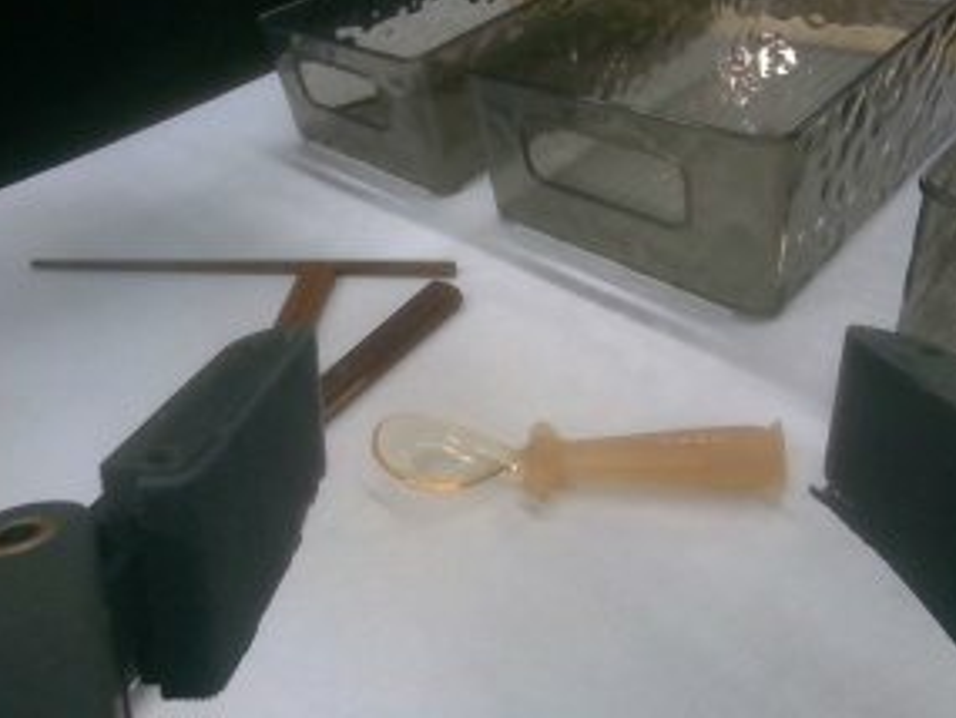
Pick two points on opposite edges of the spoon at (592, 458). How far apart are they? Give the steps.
True span ~ 13.5 cm
Edges: (376, 453), (782, 464)
Apparent span = sqrt((782 - 376)**2 + (464 - 453)**2) = 406 px
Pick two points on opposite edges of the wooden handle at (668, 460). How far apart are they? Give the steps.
True span ~ 7.9 cm
Edges: (524, 463), (782, 459)
Apparent span = sqrt((782 - 524)**2 + (463 - 459)**2) = 258 px
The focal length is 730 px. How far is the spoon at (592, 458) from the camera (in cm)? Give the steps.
Distance = focal length * true span / apparent span = 730 * 13.5 / 406 = 24.3 cm
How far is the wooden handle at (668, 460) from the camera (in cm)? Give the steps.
Distance = focal length * true span / apparent span = 730 * 7.9 / 258 = 22.4 cm
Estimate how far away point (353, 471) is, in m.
0.255
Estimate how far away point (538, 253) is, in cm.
33.5
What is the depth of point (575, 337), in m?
0.289
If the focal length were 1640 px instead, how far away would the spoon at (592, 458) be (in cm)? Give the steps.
Distance = focal length * true span / apparent span = 1640 * 13.5 / 406 = 54.5 cm
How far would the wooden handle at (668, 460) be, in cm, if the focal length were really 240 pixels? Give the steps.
Distance = focal length * true span / apparent span = 240 * 7.9 / 258 = 7.3 cm
